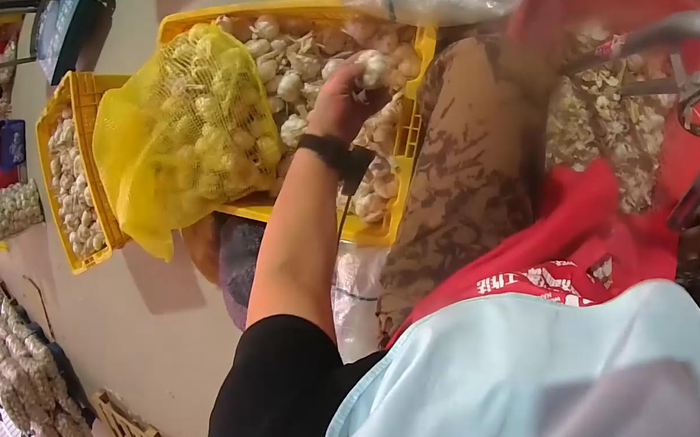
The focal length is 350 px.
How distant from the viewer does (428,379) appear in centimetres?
15.5

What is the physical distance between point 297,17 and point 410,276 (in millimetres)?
454

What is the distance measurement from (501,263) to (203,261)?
2.149 feet

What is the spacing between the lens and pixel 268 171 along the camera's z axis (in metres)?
0.600

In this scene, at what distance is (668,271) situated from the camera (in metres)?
0.346

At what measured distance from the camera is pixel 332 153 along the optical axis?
430mm

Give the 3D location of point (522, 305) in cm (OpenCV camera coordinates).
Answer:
(11.0, 5.7, 20.4)

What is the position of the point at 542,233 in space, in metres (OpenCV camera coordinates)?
(0.214, 0.015, 0.355)

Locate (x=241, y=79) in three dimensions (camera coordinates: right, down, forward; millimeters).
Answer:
(-175, -212, 502)

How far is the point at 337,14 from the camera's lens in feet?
1.678

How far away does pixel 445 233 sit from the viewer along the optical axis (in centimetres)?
36.1

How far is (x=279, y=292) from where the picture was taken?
31.2cm

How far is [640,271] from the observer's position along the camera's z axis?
0.372 metres

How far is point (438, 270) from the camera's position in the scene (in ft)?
1.226
